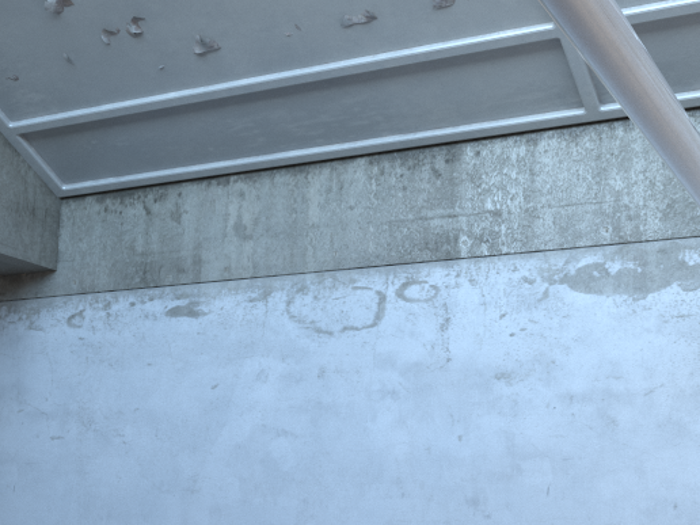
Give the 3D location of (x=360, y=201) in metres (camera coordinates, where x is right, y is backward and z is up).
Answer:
(0.04, -4.93, 0.25)

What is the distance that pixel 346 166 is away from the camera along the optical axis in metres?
4.99

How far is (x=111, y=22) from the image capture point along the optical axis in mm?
4676

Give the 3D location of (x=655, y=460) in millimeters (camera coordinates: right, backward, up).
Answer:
(1060, -4188, -689)

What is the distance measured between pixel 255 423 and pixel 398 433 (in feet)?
2.12

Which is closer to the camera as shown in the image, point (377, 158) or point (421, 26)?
point (421, 26)

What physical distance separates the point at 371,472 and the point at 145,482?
3.52 feet

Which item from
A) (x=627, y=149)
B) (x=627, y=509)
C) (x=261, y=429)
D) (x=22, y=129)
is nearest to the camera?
(x=627, y=509)

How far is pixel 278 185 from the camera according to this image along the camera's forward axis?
5.12m

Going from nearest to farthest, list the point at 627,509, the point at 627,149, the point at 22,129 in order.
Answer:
1. the point at 627,509
2. the point at 627,149
3. the point at 22,129

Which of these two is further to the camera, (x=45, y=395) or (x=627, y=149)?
(x=45, y=395)

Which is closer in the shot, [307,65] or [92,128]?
[307,65]

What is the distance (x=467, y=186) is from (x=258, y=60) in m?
0.94

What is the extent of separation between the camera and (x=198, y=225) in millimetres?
5265

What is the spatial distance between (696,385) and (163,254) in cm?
236

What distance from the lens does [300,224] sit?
503 cm

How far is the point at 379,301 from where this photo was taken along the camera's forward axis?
4.79m

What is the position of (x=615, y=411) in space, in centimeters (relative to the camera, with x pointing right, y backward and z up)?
(94, -429, -53)

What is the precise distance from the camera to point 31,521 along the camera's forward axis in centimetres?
534

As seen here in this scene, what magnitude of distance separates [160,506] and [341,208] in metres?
1.48

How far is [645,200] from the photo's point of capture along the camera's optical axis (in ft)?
14.4

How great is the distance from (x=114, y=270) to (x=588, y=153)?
2.18 m

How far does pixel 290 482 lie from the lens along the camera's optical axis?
4.80 metres
